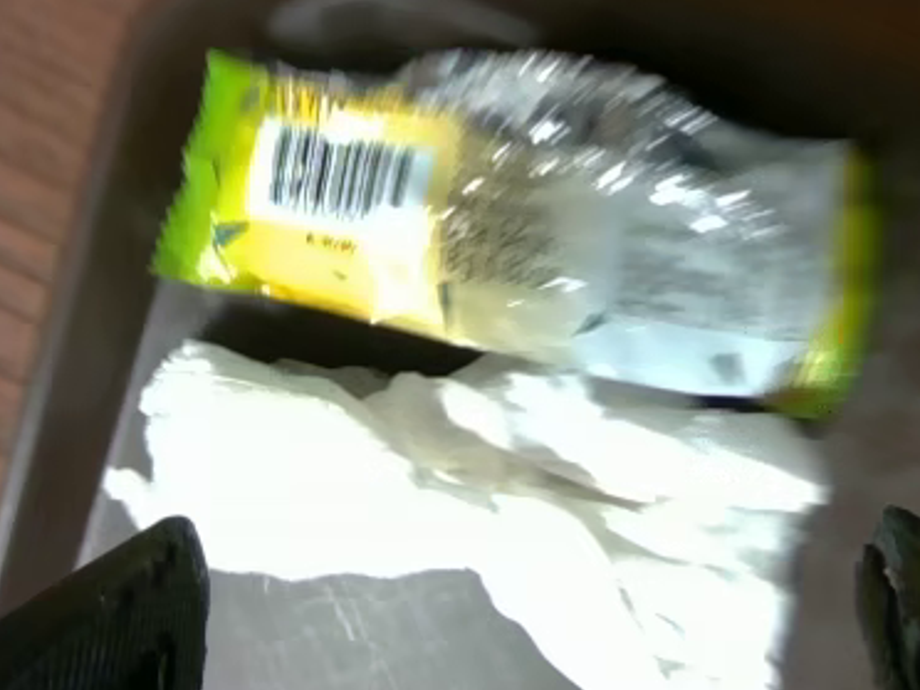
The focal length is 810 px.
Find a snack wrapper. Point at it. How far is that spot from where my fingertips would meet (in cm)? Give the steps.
Where the fingertips would meet: at (517, 585), depth: about 9.5 cm
Snack wrapper: at (503, 204), depth: about 13.9 cm
Forward = object depth - fingertip depth = 13.9 - 9.5 = 4.4 cm
Right of the fingertips: about -0.3 cm
Down from the fingertips: about -5.0 cm
Straight-line distance = sqrt(forward^2 + right^2 + down^2) = sqrt(4.4^2 + (-0.3)^2 + (-5.0)^2) = 6.7 cm
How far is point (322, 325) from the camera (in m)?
0.168
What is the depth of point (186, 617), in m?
0.095
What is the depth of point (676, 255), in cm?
13.8
